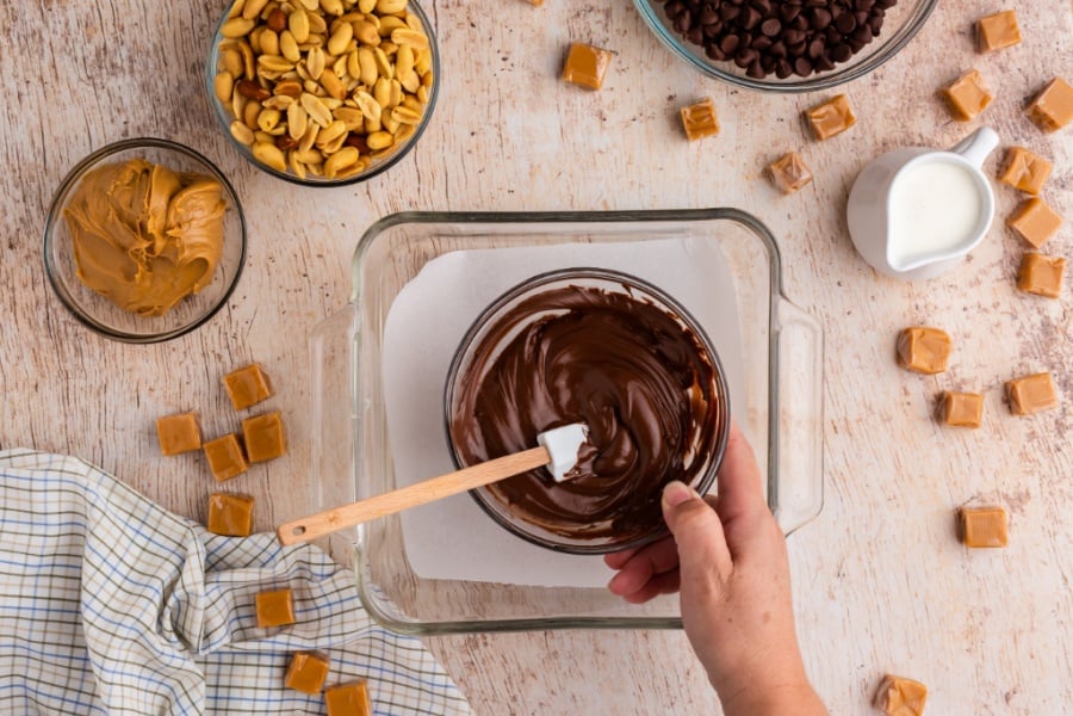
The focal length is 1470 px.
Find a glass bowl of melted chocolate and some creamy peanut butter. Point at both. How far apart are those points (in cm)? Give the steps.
Glass bowl of melted chocolate: at (597, 388), depth: about 74.3 cm
Creamy peanut butter: at (146, 234), depth: about 74.6 cm
Difference across the image: about 24.3 cm
Depth difference = 74.6 - 74.3 = 0.3 cm
Total distance = sqrt(difference across the image^2 + depth difference^2) = sqrt(24.3^2 + 0.3^2) = 24.3 cm
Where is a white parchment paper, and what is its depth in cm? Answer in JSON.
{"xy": [429, 364], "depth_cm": 74.6}
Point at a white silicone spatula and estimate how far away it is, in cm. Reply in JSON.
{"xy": [447, 485], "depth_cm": 68.6}
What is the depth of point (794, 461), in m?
0.775
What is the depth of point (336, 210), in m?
0.794
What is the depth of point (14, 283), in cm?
79.5
